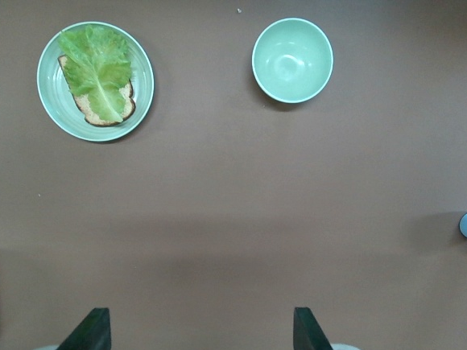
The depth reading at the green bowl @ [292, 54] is 54.3 cm.
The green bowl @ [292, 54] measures 13.4 cm across.
